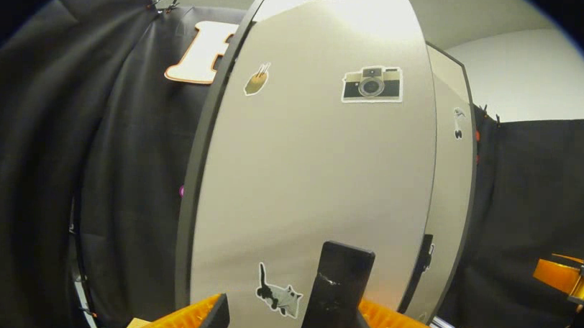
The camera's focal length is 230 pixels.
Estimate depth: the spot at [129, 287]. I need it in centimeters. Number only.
46.6
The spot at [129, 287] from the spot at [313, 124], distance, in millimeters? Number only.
730
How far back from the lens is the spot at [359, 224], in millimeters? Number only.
148
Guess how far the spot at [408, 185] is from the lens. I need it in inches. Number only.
5.3
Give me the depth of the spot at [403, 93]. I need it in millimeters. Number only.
151
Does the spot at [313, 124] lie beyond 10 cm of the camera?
yes
